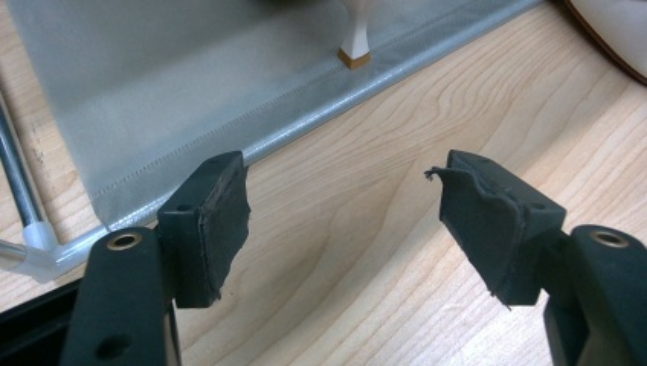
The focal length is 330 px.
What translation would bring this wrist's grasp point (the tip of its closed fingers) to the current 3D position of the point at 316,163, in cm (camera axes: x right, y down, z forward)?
(-0.9, -0.6, 7.6)

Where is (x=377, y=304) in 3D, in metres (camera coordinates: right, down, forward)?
(0.025, 0.057, 0.156)

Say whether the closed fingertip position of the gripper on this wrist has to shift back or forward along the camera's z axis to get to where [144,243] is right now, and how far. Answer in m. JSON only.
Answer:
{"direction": "back", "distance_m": 0.037}

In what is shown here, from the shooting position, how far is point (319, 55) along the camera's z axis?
21.1 cm

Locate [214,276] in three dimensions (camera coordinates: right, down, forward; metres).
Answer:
(-0.027, 0.023, 0.080)

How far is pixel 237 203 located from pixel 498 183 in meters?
0.072

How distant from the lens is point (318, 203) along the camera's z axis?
0.573 feet

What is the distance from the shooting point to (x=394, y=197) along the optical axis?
0.582 ft

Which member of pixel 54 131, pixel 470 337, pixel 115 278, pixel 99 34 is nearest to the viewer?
pixel 115 278

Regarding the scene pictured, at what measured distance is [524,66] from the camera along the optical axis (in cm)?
21.6

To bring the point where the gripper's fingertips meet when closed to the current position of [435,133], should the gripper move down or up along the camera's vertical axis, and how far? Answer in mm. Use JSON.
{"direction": "up", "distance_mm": 25}

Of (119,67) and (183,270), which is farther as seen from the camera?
(119,67)

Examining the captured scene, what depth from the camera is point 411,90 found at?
20.5cm

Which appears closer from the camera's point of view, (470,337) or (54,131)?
(470,337)

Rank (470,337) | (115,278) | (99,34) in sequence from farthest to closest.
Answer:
(99,34)
(470,337)
(115,278)

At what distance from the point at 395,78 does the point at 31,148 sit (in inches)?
8.39

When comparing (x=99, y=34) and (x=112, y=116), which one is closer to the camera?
(x=112, y=116)

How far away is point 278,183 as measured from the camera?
7.02 inches

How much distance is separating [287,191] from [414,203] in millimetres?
68

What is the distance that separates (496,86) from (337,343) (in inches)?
7.07

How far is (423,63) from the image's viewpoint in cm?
21.1

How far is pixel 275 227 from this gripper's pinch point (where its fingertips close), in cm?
7.3

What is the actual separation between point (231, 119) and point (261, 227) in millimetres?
66

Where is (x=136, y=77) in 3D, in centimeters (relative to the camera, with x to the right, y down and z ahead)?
(-11.4, -6.5, 20.1)

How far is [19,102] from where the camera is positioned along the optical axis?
192mm

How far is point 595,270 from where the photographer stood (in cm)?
6.1

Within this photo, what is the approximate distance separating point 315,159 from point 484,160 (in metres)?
0.100
